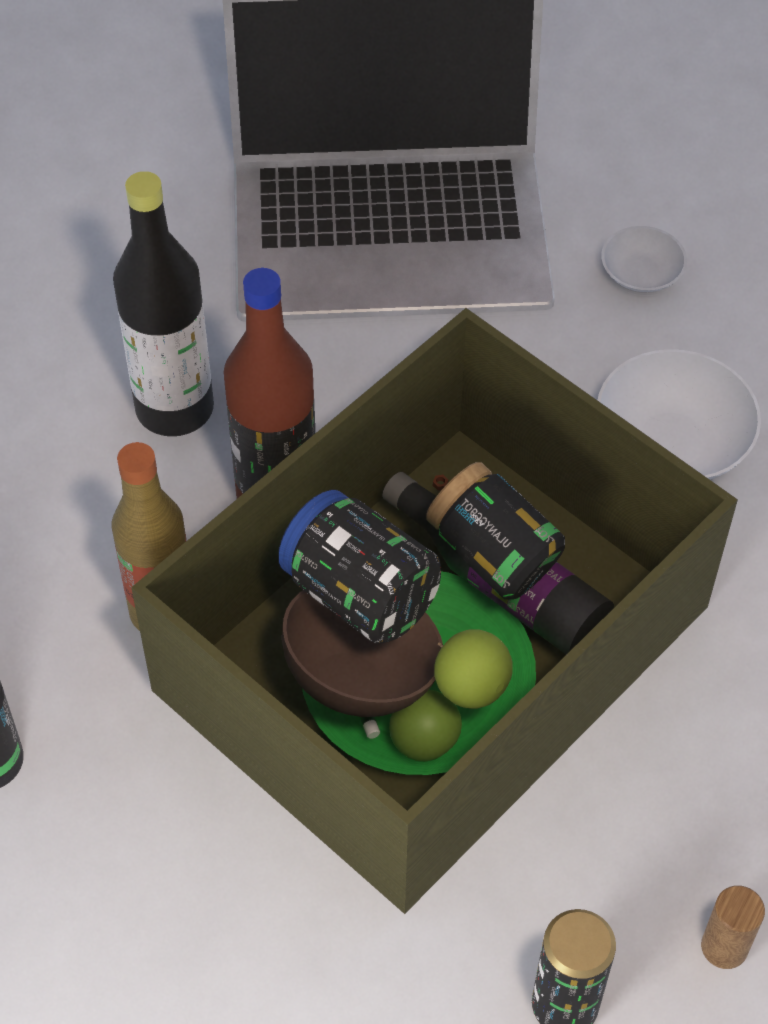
Can you estimate how far pixel (x=572, y=269) is from the can near (x=573, y=968)?
1: 80 centimeters 2: 42 centimeters
Answer: 1
Checking: how far is the cylinder near (x=732, y=927) from my camera right now?
1: 492 centimeters 2: 145 centimeters 3: 906 centimeters 4: 267 centimeters
Answer: 2
Of pixel (x=377, y=163) and the can near (x=573, y=968), which is a longer way from the camera?
1: the can near (x=573, y=968) 2: pixel (x=377, y=163)
Answer: 2
Can you tell how far the bowl near (x=687, y=407) is from the camera?
1: 183 centimeters 2: 77 centimeters 3: 118 centimeters
Answer: 1
